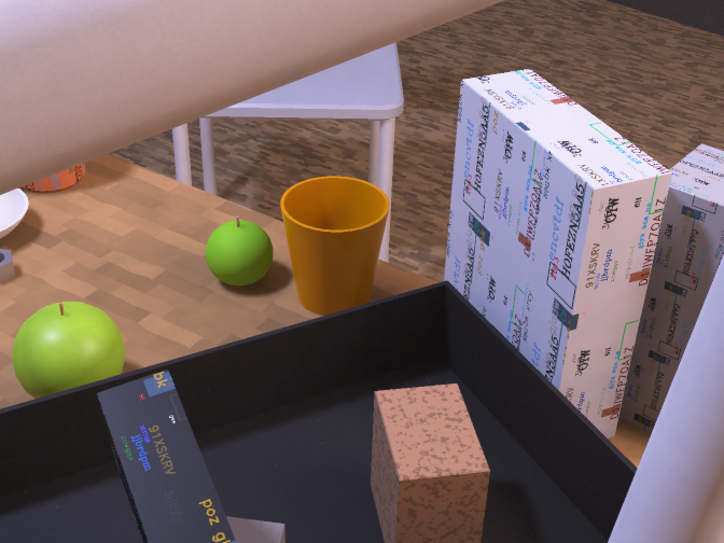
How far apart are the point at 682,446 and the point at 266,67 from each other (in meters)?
0.250

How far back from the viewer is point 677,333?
0.743 meters

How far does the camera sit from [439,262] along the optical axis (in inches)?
91.00

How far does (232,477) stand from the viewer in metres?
0.746

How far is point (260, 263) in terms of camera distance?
920mm

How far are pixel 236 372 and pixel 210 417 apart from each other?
42 mm

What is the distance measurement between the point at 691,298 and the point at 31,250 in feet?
1.957

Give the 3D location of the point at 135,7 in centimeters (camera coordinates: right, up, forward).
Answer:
(-4.2, 4.9, 19.7)

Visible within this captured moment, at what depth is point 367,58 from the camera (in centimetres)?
207.3

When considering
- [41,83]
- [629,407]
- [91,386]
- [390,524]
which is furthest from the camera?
[629,407]

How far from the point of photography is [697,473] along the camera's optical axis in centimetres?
39.1

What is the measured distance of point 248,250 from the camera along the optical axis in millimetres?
912

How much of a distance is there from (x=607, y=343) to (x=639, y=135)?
224.0 centimetres

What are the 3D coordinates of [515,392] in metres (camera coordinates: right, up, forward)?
(0.112, -0.089, 0.768)

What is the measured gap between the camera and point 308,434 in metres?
0.785

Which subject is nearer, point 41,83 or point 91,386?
point 41,83
